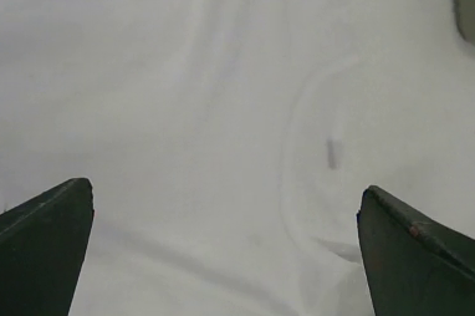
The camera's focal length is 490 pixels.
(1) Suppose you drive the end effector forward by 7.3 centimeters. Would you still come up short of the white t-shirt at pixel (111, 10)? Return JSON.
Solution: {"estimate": true}
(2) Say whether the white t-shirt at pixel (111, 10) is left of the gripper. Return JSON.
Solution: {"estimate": true}
